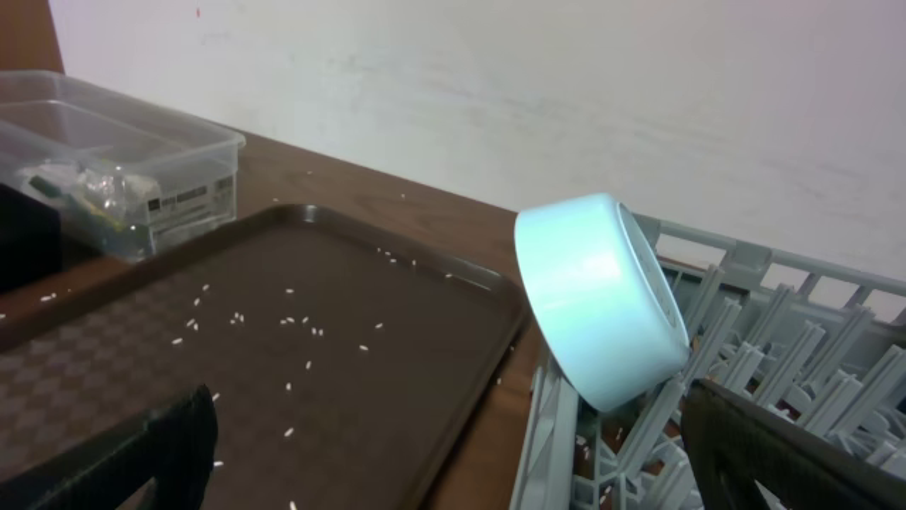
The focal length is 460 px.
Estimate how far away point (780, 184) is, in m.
0.507
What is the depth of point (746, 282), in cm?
40.8
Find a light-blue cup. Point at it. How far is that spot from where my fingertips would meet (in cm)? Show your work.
Where the fingertips would meet: at (447, 421), depth ≈ 9.5 cm
Light-blue cup: at (605, 310), depth ≈ 19.9 cm
Forward = object depth - fingertip depth = 19.9 - 9.5 = 10.4 cm
Right of the fingertips ≈ 6.8 cm
Down from the fingertips ≈ -1.0 cm
Straight-line distance = √(forward² + right² + down²) = √(10.4² + 6.8² + (-1.0)²) = 12.5 cm
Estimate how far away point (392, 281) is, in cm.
43.9
